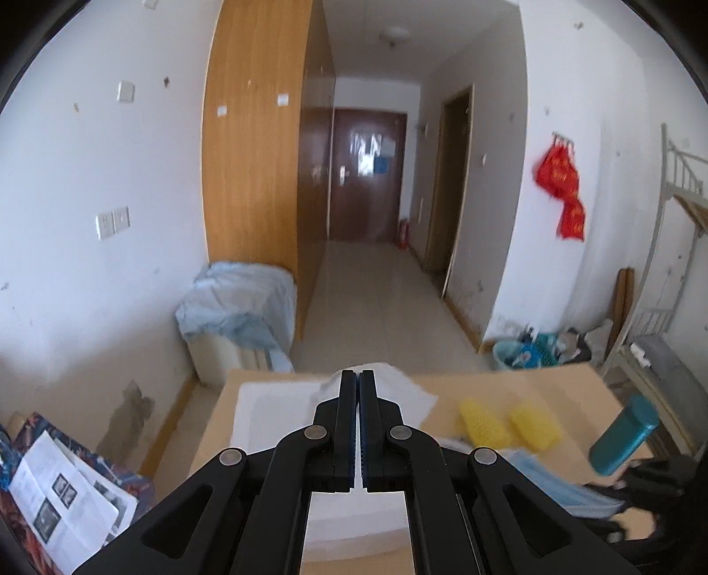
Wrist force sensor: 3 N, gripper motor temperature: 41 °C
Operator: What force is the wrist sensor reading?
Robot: 3 N
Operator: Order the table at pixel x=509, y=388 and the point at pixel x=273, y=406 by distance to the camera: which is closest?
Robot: That's the point at pixel x=273, y=406.
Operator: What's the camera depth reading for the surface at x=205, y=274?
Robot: Looks like 141.5 centimeters.
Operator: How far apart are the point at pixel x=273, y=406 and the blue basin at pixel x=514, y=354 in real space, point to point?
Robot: That's roughly 176.8 centimeters.
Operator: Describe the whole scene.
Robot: A black gripper reaches over a light wooden table in a room with white walls. A tall wooden cabinet stands on the left, and a hallway leads back to a dark door. Part of a metal-framed bunk bed is visible on the right.
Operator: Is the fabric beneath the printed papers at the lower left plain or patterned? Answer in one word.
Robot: Patterned
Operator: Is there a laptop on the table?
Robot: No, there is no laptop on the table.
